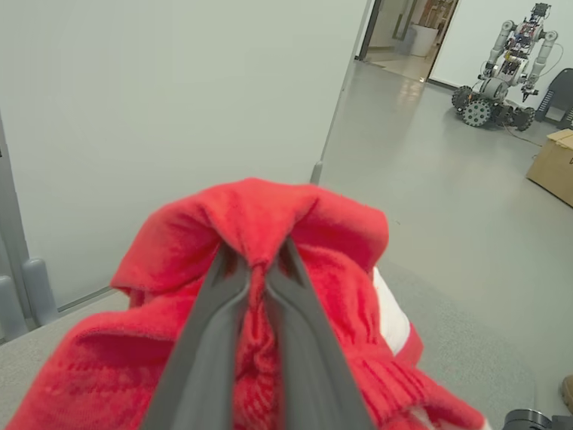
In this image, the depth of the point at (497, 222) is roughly 199 centimetres.
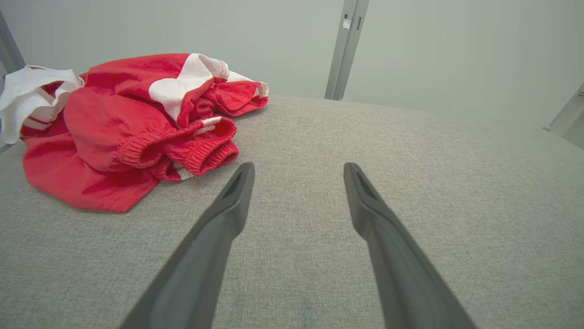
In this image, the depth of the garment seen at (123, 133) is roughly 19 centimetres.
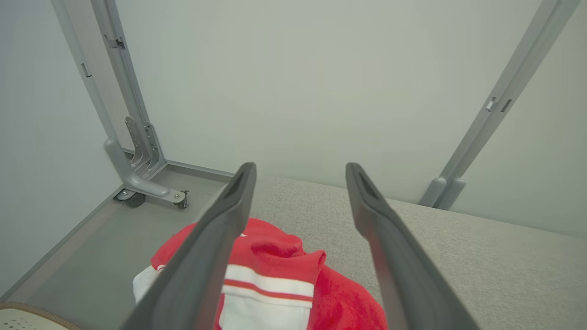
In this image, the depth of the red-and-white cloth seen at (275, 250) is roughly 19 centimetres.
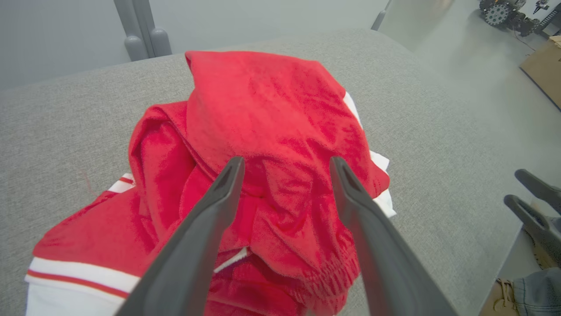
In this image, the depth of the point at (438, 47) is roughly 170 centimetres.
